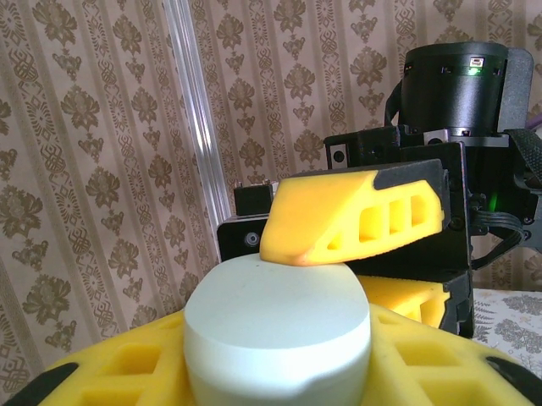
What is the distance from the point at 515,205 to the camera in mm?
197

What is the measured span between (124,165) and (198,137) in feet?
0.74

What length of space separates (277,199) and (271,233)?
1.4 centimetres

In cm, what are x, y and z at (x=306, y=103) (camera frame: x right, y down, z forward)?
(7.0, -21.1, 69.6)

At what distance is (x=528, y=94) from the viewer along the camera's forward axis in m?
0.20

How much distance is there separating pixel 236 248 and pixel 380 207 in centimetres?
10.5

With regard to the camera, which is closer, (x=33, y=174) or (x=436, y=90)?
(x=436, y=90)

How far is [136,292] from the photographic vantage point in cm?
62.8

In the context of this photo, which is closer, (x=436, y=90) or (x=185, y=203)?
(x=436, y=90)

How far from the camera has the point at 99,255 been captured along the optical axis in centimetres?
56.3

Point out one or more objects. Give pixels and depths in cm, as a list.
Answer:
- charging case (278,326): 6.1 cm

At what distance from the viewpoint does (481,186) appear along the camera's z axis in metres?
0.21

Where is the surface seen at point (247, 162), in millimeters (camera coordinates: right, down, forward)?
(-63, -98, 792)

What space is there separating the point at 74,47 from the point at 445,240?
0.63m

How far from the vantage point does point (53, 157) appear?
19.74 inches

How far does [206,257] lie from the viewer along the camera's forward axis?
82.5cm

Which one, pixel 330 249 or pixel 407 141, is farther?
pixel 407 141

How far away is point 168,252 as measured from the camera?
2.328 feet
